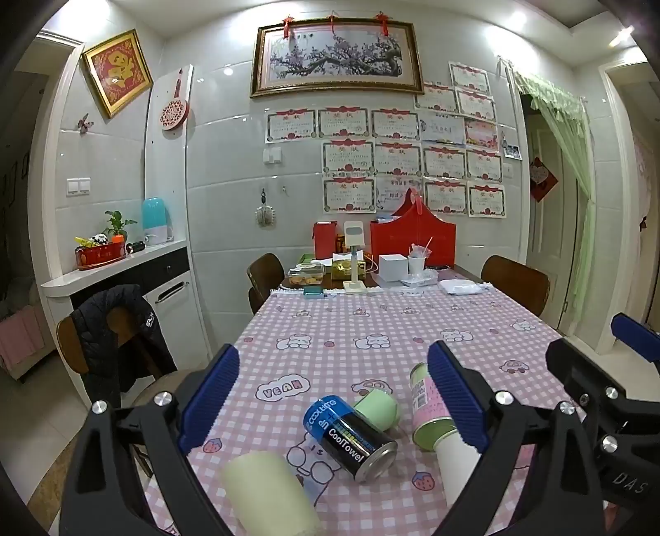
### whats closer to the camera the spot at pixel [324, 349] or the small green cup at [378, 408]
The small green cup at [378, 408]

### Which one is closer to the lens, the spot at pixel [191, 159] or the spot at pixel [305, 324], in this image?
The spot at pixel [305, 324]

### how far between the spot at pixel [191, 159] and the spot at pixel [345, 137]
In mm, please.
908 mm

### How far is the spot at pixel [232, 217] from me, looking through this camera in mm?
1325 mm

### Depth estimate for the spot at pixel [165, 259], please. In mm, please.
1144 mm

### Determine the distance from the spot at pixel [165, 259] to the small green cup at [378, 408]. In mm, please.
1299 mm

